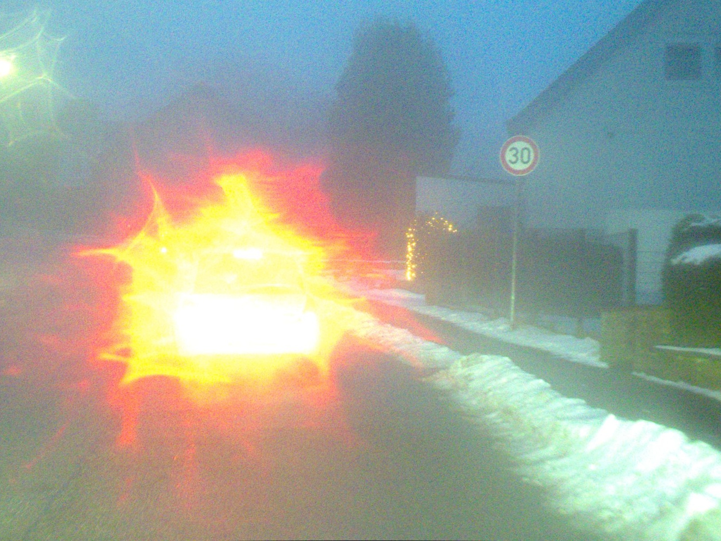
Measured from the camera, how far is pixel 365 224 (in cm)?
5520

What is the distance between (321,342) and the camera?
16.1m

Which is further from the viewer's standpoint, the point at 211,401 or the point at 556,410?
the point at 211,401

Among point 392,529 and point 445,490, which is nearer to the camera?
point 392,529

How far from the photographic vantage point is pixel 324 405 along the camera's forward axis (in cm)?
1425

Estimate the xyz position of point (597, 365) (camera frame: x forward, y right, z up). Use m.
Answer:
(18.34, 2.81, -1.12)

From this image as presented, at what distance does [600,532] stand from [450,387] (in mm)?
7637

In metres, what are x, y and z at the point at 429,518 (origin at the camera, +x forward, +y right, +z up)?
(8.47, 0.38, -1.35)

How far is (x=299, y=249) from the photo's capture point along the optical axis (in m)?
16.4

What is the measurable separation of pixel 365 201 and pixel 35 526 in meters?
47.2

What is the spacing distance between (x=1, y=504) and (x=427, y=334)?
497 inches

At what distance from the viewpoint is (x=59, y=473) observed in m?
10.0

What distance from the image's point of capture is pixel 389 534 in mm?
8105

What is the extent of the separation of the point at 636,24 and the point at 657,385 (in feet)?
82.2

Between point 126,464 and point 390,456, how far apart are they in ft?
5.98

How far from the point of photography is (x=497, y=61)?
22607mm

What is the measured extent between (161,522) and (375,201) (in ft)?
154

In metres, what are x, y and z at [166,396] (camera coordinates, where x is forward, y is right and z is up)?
(14.85, -1.87, -1.20)

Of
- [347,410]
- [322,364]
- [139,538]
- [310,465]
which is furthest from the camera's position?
[322,364]

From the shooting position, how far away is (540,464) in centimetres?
1033

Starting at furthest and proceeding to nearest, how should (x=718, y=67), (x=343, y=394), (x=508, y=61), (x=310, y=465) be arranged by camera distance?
(x=718, y=67) → (x=508, y=61) → (x=343, y=394) → (x=310, y=465)

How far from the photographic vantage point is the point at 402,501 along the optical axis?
29.7ft

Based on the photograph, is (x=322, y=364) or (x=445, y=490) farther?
(x=322, y=364)
